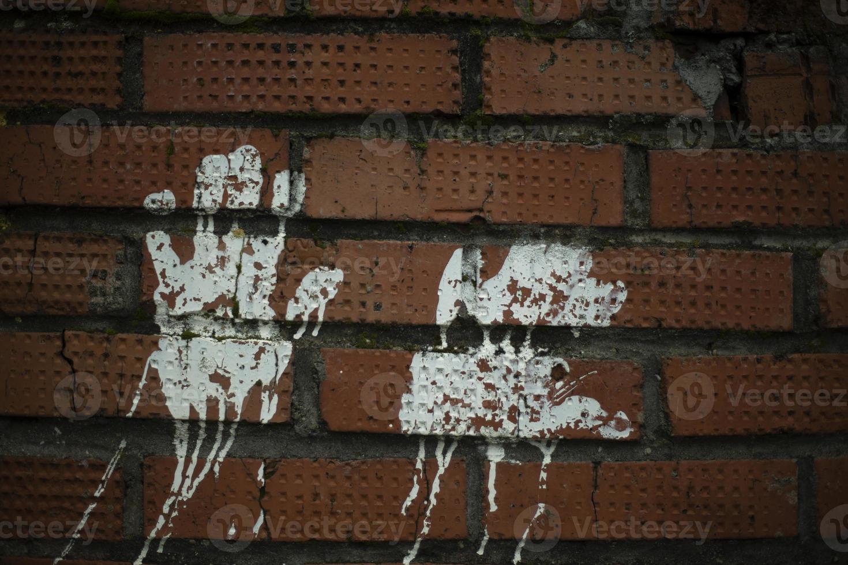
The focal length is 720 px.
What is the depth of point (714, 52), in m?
0.587
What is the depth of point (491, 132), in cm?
57.4
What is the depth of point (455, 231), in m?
0.570
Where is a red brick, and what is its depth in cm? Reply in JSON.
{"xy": [312, 498], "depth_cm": 56.2}
